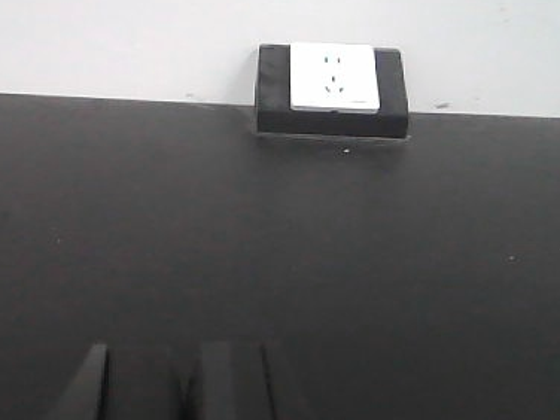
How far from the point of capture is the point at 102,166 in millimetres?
621

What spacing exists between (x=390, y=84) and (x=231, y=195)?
9.78 inches

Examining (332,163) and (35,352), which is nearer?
(35,352)

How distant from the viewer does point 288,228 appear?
0.546 metres

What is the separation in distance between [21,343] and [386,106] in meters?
0.456

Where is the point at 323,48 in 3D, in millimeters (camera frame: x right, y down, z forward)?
(44, -165, 766)

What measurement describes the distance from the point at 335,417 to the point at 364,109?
0.416 m

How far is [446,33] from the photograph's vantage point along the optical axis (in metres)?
0.789

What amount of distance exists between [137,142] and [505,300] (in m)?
0.356

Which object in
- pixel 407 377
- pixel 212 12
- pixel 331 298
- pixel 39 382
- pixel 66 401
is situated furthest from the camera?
pixel 212 12

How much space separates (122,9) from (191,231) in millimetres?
329

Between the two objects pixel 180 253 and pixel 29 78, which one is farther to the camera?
pixel 29 78

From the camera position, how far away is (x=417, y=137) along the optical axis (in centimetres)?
75.0

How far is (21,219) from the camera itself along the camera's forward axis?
518 millimetres

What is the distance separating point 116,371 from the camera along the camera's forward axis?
0.106 metres

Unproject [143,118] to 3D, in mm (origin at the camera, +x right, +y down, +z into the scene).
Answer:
(-138, -93, 738)

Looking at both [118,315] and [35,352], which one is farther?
[118,315]

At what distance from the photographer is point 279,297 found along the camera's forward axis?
461mm

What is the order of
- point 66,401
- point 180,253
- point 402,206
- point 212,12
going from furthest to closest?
point 212,12 → point 402,206 → point 180,253 → point 66,401

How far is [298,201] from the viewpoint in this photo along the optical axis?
0.589 metres

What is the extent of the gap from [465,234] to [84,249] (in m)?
0.278

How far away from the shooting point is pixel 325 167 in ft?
2.167

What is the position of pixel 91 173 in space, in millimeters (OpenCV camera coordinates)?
(-158, -31, 605)
